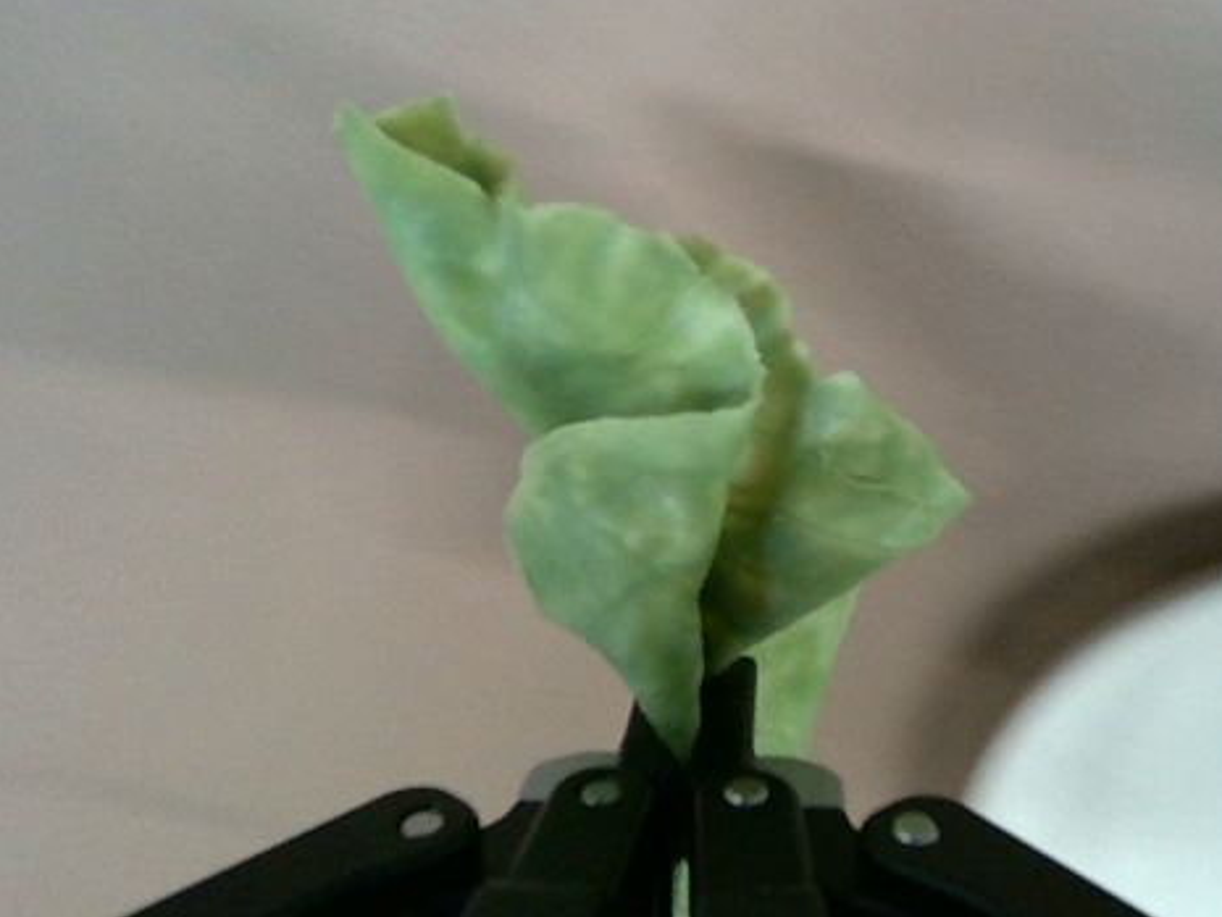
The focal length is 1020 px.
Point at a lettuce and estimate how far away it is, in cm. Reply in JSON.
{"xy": [663, 432], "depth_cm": 12.5}
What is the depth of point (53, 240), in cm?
24.6
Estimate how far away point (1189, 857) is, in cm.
28.1
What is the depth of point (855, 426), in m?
0.14
